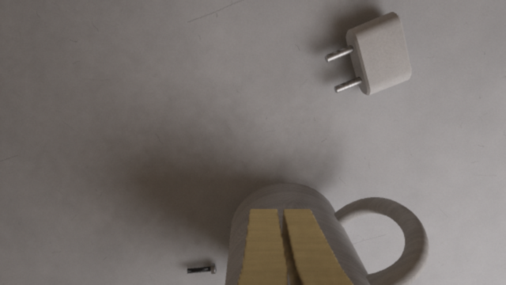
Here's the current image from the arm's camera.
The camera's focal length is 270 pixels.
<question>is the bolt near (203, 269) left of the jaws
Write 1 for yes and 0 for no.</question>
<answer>1</answer>
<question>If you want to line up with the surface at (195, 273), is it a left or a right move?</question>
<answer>left</answer>
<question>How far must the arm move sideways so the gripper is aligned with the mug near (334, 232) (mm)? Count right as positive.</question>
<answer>38</answer>
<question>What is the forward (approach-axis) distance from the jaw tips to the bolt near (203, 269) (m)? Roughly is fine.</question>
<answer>0.09</answer>
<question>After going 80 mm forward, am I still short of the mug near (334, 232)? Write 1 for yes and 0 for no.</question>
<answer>0</answer>
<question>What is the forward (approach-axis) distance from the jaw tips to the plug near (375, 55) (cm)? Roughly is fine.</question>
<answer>9</answer>
